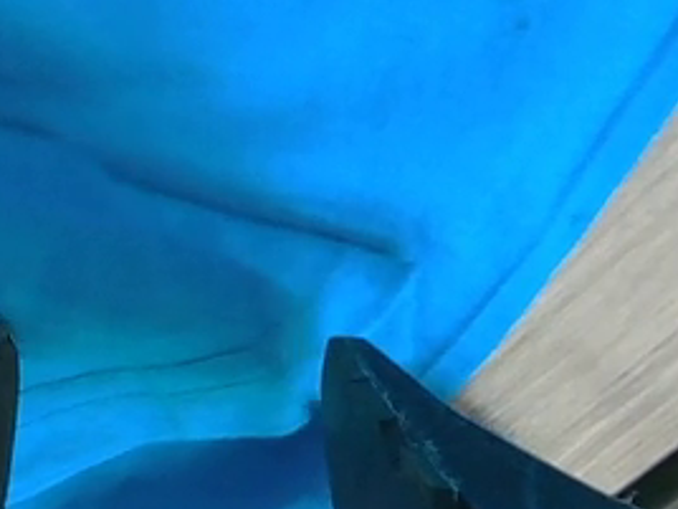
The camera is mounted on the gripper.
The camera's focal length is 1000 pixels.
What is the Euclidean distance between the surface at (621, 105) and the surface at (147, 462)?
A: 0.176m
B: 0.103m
B

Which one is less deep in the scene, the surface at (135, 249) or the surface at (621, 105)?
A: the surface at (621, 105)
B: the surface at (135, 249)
B

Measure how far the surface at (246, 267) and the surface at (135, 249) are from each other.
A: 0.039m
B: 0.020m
B

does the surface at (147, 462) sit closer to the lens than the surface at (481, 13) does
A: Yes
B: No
B

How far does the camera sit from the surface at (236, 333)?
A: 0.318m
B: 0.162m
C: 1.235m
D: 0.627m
B

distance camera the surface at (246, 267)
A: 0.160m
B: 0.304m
A

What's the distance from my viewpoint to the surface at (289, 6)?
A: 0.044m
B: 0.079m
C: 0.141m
C

